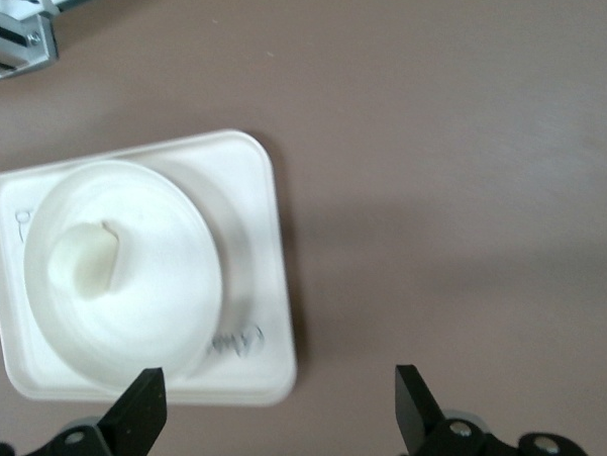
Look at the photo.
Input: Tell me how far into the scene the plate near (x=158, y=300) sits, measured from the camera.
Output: 34.2 centimetres
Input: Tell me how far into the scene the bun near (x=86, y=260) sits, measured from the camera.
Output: 34.4 centimetres
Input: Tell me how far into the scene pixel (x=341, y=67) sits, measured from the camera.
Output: 29.0 centimetres
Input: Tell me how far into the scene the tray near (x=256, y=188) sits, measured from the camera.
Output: 31.0 centimetres
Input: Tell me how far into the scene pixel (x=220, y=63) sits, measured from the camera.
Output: 31.5 centimetres
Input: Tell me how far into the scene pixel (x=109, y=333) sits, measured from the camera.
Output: 35.9 centimetres
